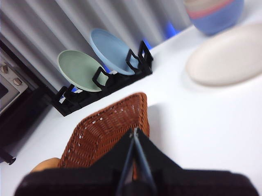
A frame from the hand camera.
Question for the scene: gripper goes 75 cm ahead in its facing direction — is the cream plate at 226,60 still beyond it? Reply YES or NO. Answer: NO.
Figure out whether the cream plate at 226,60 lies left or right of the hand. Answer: Pretty sure it's right.
